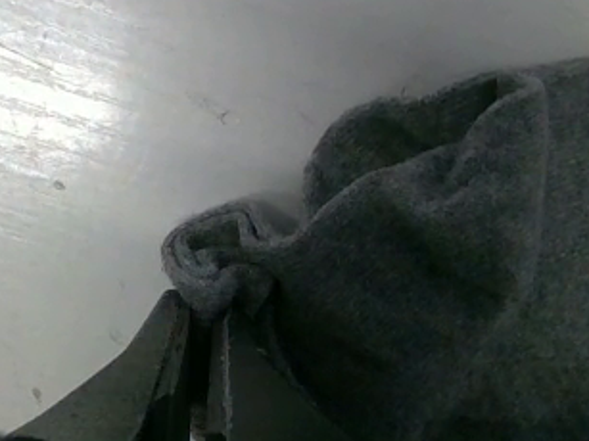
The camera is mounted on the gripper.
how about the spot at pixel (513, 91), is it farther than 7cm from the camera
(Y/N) Y
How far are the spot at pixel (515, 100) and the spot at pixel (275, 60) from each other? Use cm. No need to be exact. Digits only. 4
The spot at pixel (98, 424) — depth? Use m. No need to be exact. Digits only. 0.08
